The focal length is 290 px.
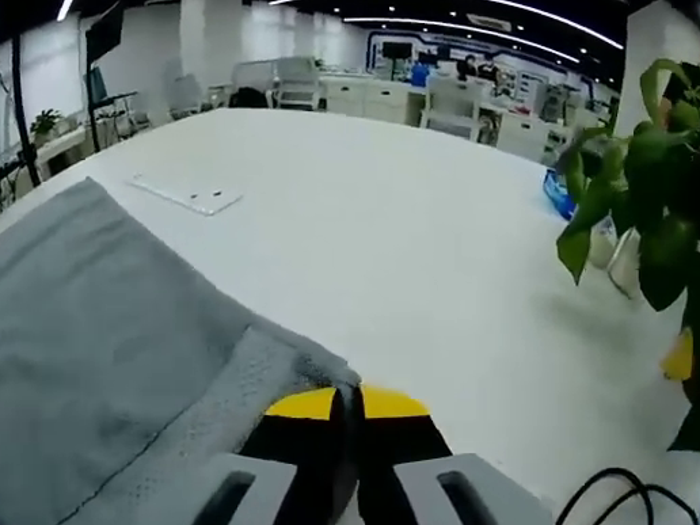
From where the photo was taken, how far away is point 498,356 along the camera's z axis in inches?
7.05

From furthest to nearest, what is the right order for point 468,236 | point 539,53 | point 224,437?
point 539,53, point 468,236, point 224,437

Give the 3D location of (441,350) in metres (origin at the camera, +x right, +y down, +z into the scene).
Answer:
(0.063, 0.060, 0.183)

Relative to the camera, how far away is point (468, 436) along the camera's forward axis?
13.5 centimetres

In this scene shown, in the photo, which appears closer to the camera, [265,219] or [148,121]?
[265,219]

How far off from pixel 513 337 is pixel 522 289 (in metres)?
0.064

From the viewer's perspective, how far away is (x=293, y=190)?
13.94 inches

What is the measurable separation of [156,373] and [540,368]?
0.256 meters

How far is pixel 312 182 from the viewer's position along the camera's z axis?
37.7 cm

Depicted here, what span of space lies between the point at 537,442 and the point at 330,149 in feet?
1.676

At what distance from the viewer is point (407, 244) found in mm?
276

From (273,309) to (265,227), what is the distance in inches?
4.45

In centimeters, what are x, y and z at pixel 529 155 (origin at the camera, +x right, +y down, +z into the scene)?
(142.8, -83.8, 183.6)

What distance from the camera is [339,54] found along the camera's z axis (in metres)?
5.372

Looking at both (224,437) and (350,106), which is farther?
(350,106)

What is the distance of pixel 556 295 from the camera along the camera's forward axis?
231mm

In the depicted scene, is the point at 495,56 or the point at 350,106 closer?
the point at 350,106

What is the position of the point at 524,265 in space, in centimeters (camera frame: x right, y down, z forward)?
(18.5, 0.3, 26.5)

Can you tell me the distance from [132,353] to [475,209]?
15.46 inches

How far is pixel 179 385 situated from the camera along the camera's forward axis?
0.125 meters

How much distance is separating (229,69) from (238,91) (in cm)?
214.5

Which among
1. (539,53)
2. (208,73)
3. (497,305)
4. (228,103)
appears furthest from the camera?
(539,53)

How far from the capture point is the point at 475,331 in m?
0.196
